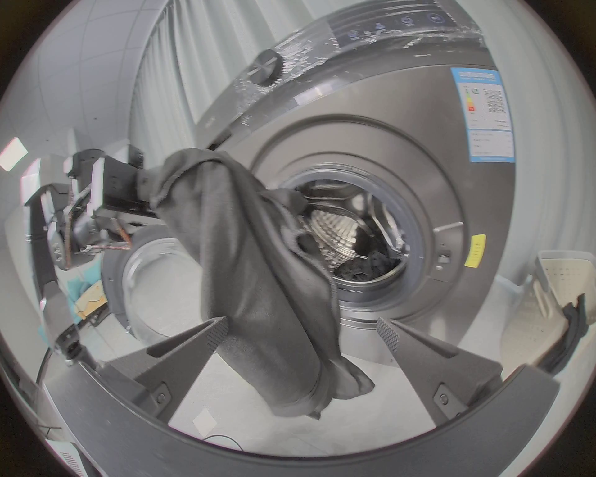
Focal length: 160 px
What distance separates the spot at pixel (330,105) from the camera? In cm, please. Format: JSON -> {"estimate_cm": 16.8}
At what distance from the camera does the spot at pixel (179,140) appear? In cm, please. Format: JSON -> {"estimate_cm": 104.3}
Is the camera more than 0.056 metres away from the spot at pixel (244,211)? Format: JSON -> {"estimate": true}
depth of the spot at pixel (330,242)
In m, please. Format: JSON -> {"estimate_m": 0.681}
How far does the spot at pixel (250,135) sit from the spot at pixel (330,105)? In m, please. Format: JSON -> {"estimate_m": 0.150}
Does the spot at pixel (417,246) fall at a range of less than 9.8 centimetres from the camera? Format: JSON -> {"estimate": false}
